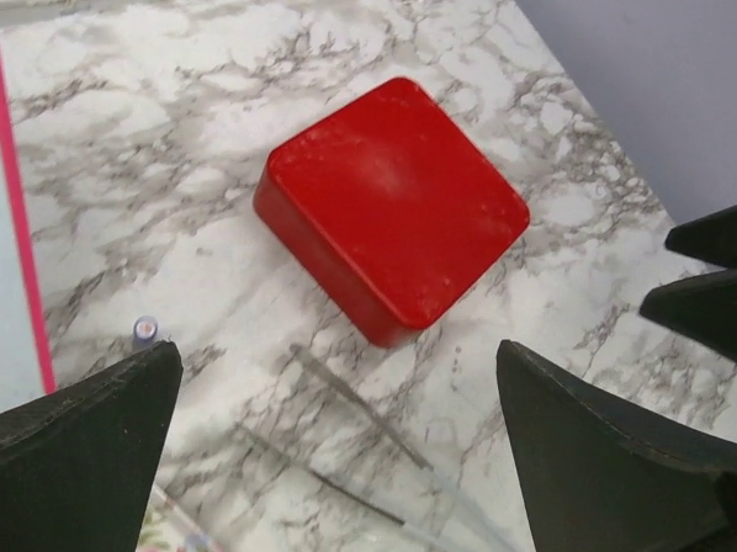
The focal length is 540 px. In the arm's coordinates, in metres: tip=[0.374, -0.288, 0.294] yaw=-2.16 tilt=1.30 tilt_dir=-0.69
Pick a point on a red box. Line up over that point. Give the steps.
Red box: pixel (388, 205)
Where the gripper would land: (218, 454)
Error right in the image: about 0.108 m
Error up in the image: about 0.190 m
Image right, in the arm's axes = (cos(yaw), sin(yaw)) = (cos(-2.16), sin(-2.16)) = (-0.556, -0.831)
Image up, in the arm's axes = (-sin(yaw), cos(yaw)) = (0.831, -0.556)
Move = error right * image right + error up * image up = 0.108 * (-0.556, -0.831) + 0.190 * (0.831, -0.556) = (0.098, -0.195) m
New position = tip + move = (0.374, -0.288) + (0.098, -0.195) = (0.472, -0.483) m
Length of the move = sqrt(0.098^2 + (-0.195)^2) = 0.218 m
Lined up before the move (within 0.02 m)? 0.218 >= 0.02, so no
